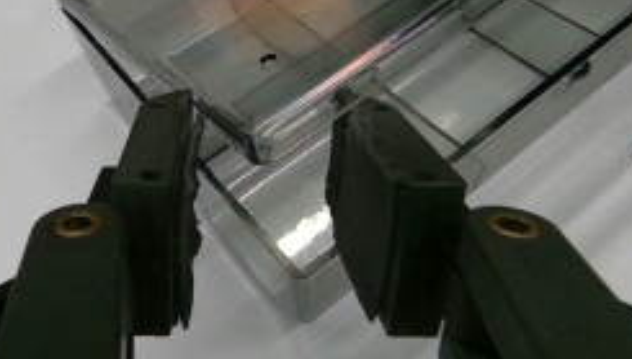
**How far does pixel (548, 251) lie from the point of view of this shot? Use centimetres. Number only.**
6.4

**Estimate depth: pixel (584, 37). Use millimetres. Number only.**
180

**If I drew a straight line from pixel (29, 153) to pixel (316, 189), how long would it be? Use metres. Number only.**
0.106

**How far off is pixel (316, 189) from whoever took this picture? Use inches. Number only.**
7.1

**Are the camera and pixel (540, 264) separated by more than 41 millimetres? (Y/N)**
Y

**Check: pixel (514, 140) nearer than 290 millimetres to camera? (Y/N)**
Y

